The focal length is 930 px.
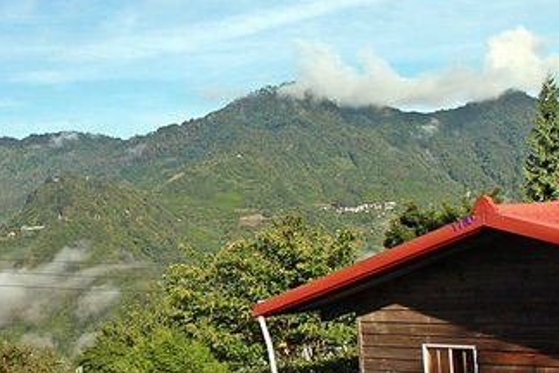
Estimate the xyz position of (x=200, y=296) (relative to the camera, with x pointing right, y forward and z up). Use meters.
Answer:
(-2.46, 28.68, -3.43)

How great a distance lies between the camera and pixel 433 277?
13976 millimetres

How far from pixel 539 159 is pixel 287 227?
57.6 feet

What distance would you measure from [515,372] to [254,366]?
46.3ft

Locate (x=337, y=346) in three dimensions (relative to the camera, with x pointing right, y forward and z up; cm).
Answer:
(167, 2689, -466)

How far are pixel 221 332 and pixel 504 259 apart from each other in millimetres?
15673

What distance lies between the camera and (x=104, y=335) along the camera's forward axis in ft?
142

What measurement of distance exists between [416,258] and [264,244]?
51.6 feet

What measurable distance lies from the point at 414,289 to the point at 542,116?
3048 centimetres

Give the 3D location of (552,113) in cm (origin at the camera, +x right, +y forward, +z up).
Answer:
(1215, 4264, 320)

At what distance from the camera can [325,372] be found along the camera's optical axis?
2436cm

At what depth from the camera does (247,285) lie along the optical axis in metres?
28.3

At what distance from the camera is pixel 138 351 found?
21305mm

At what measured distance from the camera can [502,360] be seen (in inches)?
513

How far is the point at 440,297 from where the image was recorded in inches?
546

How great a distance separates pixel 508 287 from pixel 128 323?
116ft

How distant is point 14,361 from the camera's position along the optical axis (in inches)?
1587

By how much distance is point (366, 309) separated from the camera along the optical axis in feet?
48.7
